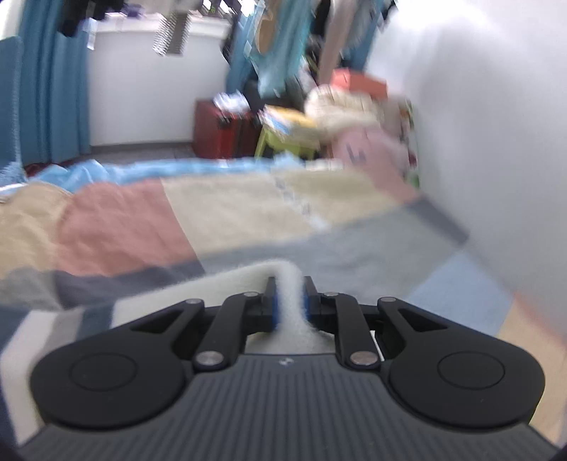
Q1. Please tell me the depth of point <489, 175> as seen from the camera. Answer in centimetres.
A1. I'd estimate 106.9 cm.

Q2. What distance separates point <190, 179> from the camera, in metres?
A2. 0.403 m or so.

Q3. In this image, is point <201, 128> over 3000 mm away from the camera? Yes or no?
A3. No.

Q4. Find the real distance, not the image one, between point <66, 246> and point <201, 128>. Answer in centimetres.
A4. It's about 162.7 cm.

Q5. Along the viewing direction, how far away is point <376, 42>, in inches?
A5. About 60.0 in from the camera.

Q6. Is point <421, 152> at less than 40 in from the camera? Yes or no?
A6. No.

